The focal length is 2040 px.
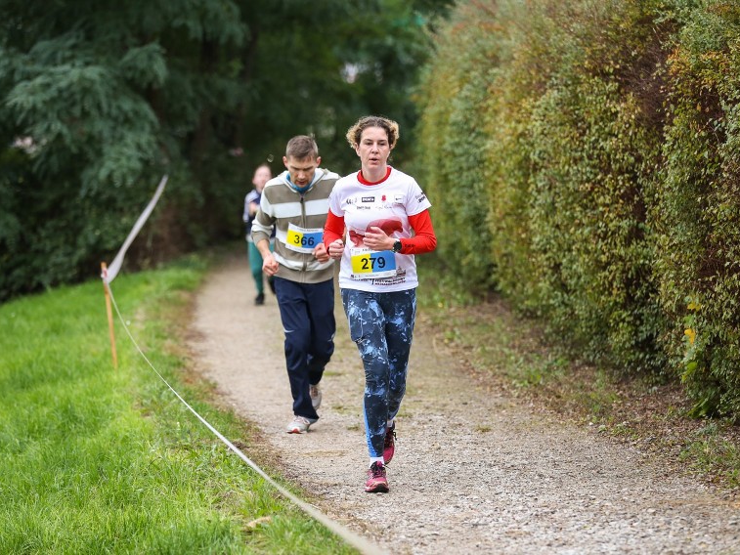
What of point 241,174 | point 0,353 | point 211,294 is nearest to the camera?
point 0,353

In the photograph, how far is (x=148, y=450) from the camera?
13182mm

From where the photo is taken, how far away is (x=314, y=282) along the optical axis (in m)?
14.6

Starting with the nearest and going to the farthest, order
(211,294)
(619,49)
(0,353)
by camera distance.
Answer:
(619,49)
(0,353)
(211,294)

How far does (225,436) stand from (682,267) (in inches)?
131

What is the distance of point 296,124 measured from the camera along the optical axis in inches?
1947

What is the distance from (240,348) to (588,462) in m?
10.5

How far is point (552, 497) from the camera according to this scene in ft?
36.3

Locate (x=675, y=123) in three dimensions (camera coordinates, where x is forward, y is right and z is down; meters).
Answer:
(12.83, 1.92, -0.97)

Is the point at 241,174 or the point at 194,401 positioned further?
the point at 241,174

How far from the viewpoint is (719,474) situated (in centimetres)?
1139

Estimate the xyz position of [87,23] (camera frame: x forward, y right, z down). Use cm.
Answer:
(3597, -497, -446)

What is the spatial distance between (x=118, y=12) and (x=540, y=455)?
2447 centimetres

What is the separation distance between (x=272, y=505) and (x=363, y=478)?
1637 millimetres

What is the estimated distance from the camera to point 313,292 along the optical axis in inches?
579

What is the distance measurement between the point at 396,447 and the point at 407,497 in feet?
8.26

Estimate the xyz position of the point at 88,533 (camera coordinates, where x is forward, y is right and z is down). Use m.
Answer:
(10.62, -1.46, 1.33)

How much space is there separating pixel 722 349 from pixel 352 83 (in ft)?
136

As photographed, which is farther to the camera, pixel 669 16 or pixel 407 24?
pixel 407 24

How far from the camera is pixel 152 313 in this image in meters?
25.8

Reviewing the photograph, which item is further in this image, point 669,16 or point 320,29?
point 320,29

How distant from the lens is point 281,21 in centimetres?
4442

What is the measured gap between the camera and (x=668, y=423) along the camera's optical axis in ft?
45.3
